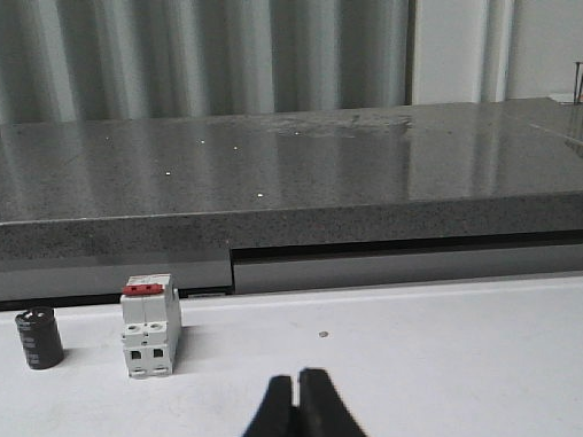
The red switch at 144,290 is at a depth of 45 cm.
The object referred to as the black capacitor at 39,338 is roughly 5 cm long.
